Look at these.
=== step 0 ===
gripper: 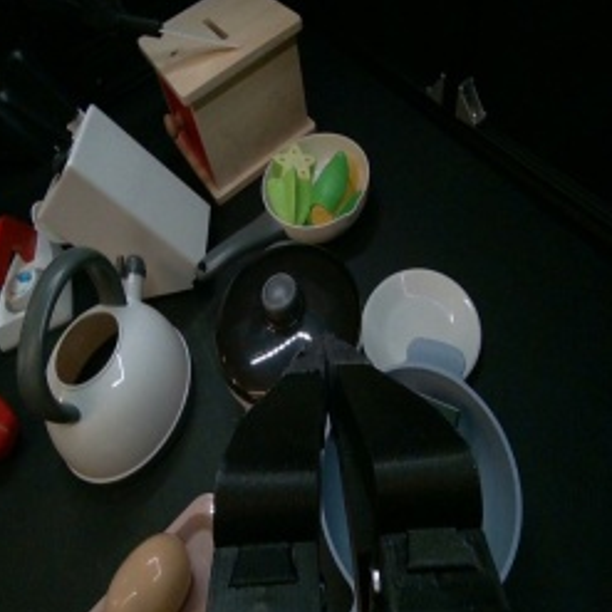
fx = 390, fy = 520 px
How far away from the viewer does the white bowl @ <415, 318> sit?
About 34.7cm.
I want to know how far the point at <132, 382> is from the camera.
About 29.9cm.
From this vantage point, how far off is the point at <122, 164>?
About 36.2cm.
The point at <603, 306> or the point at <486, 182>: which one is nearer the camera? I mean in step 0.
The point at <603, 306>.
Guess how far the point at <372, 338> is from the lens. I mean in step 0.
About 33.4cm.
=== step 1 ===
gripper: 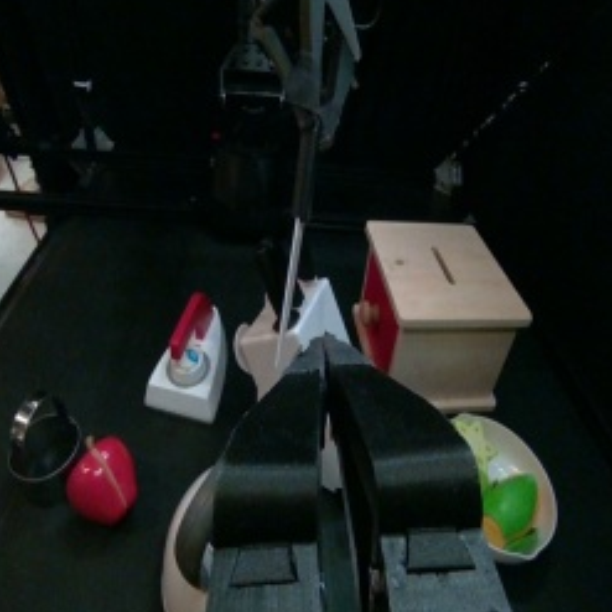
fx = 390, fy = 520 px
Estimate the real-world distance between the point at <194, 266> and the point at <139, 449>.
About 28.6cm.
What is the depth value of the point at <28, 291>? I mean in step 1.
About 55.1cm.
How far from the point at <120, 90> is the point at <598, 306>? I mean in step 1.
About 87.5cm.
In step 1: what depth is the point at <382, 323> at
About 46.5cm.
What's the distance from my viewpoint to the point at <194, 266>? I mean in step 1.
About 63.9cm.
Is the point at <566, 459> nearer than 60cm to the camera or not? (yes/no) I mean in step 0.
Yes.
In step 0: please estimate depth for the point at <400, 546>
About 7.1cm.
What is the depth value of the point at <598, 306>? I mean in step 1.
About 50.7cm.
